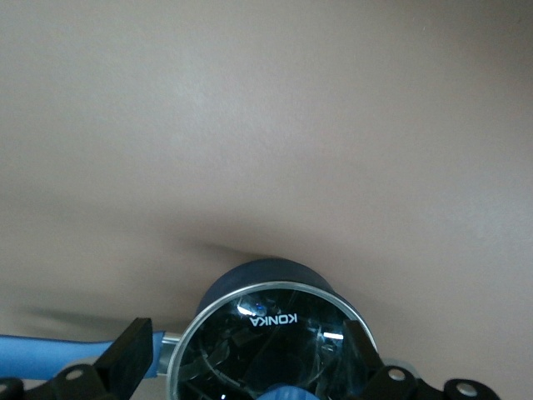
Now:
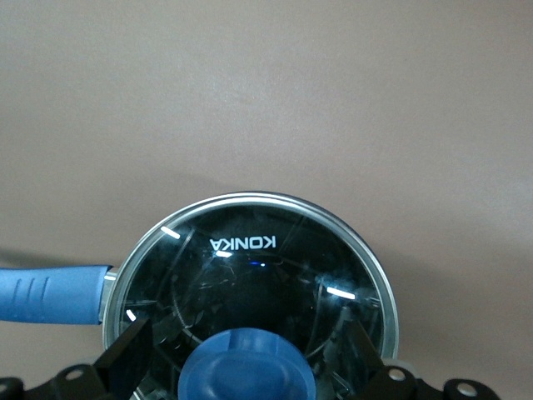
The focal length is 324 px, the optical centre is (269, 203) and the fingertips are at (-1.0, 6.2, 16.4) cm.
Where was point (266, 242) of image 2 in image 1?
[290, 319]
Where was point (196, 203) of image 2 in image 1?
[237, 290]
